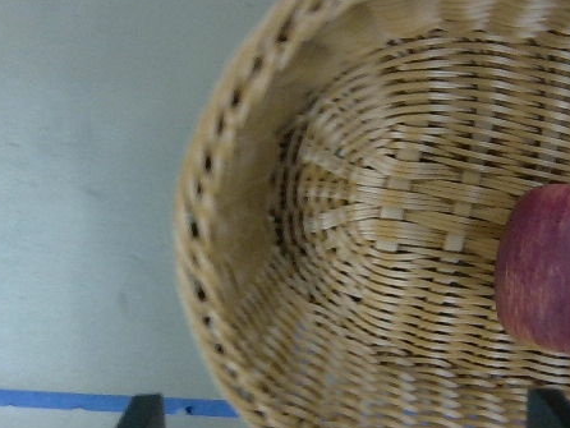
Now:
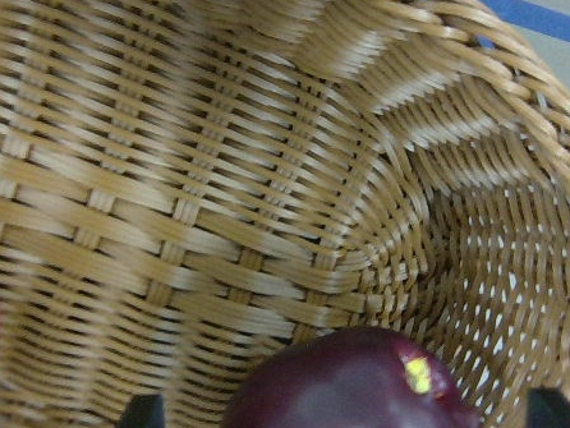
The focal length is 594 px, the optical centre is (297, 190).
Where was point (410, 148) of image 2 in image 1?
out of view
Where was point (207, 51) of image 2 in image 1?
out of view
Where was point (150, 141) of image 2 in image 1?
[568, 154]
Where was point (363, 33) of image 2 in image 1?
out of view
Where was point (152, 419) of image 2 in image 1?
on the gripper
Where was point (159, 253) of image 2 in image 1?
out of view
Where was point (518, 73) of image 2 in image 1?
out of view
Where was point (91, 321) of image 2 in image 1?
hidden
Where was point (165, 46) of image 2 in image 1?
out of view
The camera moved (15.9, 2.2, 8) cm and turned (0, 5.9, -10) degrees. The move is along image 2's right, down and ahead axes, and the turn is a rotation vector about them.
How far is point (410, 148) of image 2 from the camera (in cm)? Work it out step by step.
Match in image 1: out of view, so can't triangulate
Depth: about 24.0 cm
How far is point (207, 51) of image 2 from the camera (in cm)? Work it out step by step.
Match in image 1: out of view, so can't triangulate
Depth: about 22.3 cm
